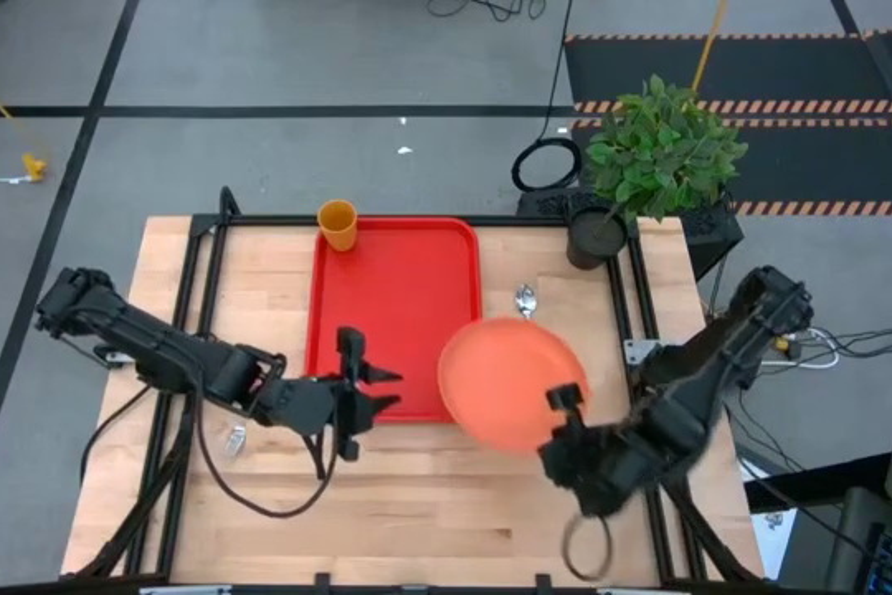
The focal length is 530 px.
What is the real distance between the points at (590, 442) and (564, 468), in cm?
5.0
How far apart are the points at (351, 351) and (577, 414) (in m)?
0.330
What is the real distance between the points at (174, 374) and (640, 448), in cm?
74.2
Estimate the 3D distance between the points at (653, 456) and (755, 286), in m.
0.263
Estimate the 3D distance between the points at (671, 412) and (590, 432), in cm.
12.5
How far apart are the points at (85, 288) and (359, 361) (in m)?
0.370
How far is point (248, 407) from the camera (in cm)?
62.3
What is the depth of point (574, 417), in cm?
73.5
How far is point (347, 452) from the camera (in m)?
0.718
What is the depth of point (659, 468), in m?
0.593
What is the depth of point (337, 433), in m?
0.729
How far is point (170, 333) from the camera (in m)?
0.640
